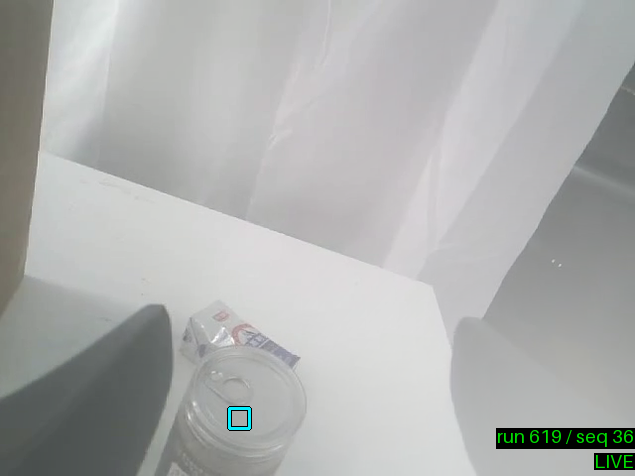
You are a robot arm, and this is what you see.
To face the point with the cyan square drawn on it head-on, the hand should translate 4.3 cm left and 13.9 cm down.
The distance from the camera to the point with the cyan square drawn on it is 28.9 cm.
